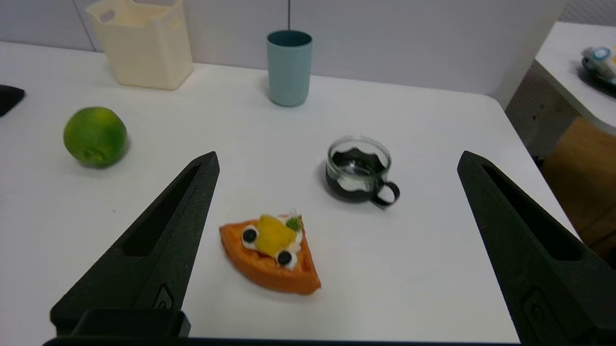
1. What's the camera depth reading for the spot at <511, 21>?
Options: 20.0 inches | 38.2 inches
20.0 inches
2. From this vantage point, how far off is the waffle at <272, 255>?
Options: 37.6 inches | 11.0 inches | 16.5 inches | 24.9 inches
11.0 inches
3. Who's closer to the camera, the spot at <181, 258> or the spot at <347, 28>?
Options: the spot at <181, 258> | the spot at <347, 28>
the spot at <181, 258>
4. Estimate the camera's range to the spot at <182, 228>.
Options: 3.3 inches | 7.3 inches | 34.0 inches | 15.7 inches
3.3 inches
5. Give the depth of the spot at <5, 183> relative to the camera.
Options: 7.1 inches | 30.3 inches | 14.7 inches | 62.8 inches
14.7 inches
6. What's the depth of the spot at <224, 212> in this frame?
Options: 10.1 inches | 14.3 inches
14.3 inches
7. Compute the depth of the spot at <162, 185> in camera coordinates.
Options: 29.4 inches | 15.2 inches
15.2 inches
